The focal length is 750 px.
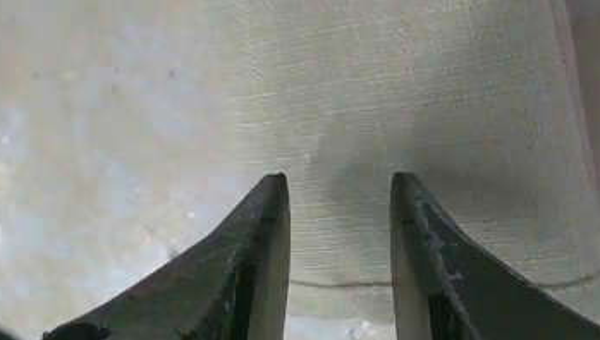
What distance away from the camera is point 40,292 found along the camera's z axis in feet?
0.875

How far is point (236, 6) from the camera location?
0.579ft

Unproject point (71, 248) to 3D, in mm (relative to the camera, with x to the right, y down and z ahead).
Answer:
(-73, 25, 251)

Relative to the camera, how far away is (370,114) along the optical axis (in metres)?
0.168

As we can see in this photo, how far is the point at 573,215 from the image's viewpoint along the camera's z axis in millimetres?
155

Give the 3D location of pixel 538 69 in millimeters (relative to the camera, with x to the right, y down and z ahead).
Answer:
(49, -20, 148)

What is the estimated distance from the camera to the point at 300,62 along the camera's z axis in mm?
173

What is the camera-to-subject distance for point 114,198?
23.5 cm

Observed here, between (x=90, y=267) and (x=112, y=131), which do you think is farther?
(x=90, y=267)

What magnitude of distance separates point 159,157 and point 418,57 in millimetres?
94

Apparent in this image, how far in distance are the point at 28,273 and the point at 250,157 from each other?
0.117 metres

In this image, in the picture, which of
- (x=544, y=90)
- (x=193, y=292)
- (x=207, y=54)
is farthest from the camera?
(x=207, y=54)

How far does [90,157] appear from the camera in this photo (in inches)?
9.20

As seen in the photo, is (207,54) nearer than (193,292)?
No

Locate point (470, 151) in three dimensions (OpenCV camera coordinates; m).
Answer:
(0.037, -0.004, 0.160)

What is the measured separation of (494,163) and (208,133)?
0.084 m

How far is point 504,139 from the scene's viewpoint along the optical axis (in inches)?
6.11

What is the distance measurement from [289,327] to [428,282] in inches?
5.11

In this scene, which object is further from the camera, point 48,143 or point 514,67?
point 48,143

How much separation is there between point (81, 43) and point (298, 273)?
0.306 ft

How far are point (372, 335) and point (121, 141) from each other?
9.2 cm

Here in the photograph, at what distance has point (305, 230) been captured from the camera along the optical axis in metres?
0.188

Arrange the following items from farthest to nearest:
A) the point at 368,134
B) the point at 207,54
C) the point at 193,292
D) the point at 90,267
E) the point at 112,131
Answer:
the point at 90,267 > the point at 112,131 > the point at 207,54 > the point at 368,134 > the point at 193,292
